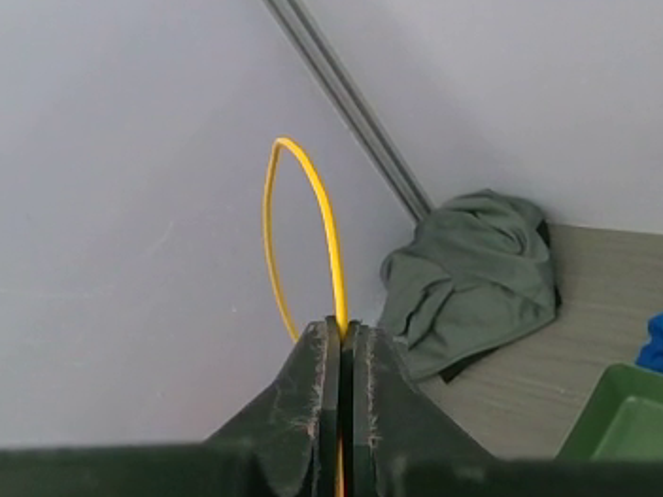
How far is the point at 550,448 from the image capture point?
735mm

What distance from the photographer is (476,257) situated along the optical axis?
893 millimetres

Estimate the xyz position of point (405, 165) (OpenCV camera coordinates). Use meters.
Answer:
(0.105, -0.117, 1.045)

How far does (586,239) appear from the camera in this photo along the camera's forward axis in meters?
0.90

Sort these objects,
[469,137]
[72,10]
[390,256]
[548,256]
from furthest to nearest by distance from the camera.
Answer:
[390,256] → [469,137] → [548,256] → [72,10]

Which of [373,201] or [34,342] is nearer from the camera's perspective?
[34,342]

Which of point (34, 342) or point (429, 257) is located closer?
point (34, 342)

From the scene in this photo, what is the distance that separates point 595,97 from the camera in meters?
0.74

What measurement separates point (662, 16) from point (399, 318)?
0.48m

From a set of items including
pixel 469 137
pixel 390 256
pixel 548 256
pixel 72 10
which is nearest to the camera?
pixel 72 10

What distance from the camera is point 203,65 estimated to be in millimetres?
846

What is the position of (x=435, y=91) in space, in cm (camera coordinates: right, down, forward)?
(12.5, -18.8, 88.2)

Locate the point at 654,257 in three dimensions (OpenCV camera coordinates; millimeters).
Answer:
(367, 11, 821)

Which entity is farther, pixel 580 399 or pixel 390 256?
pixel 390 256

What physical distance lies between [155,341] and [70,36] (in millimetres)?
338

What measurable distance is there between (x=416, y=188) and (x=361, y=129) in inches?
5.22

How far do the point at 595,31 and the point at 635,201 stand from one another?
0.23 meters

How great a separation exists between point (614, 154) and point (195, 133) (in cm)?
46.6

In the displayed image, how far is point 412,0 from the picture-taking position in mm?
784

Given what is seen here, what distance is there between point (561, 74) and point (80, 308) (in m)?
0.56

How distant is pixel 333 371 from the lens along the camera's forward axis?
111 mm

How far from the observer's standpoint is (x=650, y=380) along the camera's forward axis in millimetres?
678

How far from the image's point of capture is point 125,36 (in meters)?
0.79
